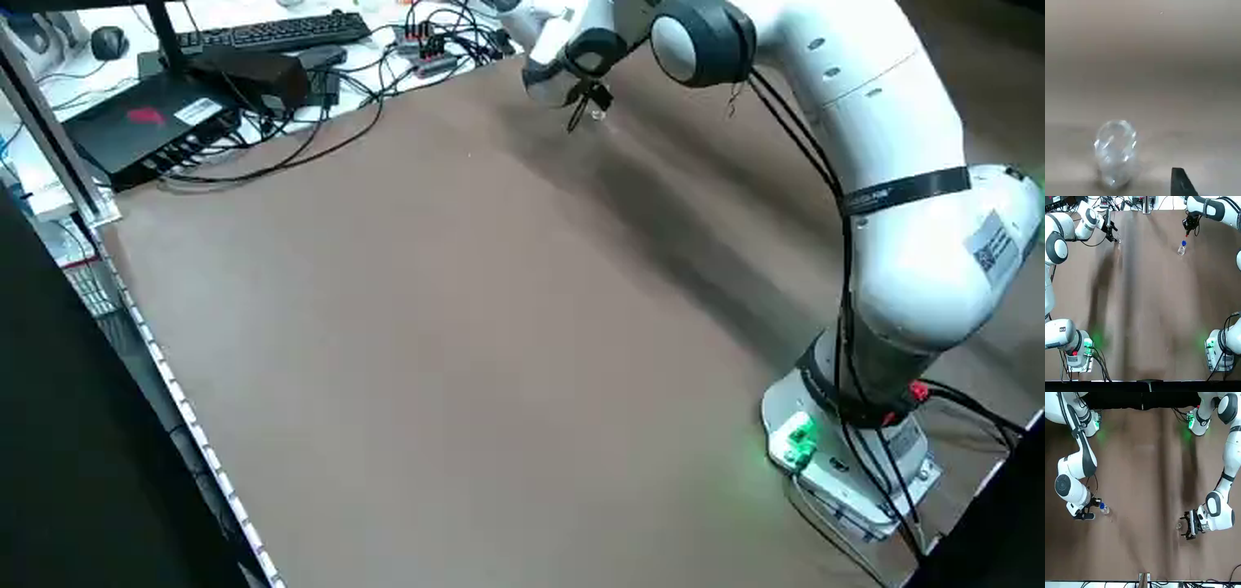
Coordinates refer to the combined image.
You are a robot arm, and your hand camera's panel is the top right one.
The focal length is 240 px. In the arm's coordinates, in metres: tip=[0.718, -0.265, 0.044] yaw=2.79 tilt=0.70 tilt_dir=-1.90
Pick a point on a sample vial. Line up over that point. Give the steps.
Sample vial: at (1115, 153)
Spot straight below the gripper: (1107, 185)
Offset right in the picture ≈ 0.006 m
Offset up in the picture ≈ 0.027 m
Picture right, in the arm's axes = (cos(yaw), sin(yaw)) = (cos(2.79), sin(2.79)) = (-0.939, 0.344)
Picture up, in the arm's axes = (-sin(yaw), cos(yaw)) = (-0.344, -0.939)
Move = offset right × picture right + offset up × picture up = 0.006 × (-0.939, 0.344) + 0.027 × (-0.344, -0.939) = (-0.015, -0.023) m
New position = tip + move = (0.718, -0.265) + (-0.015, -0.023) = (0.703, -0.288) m
Length of the move = √((-0.015)² + (-0.023)²) = 0.027 m
Lined up before moving (within 0.02 m)? 0.027 ≥ 0.02, so no
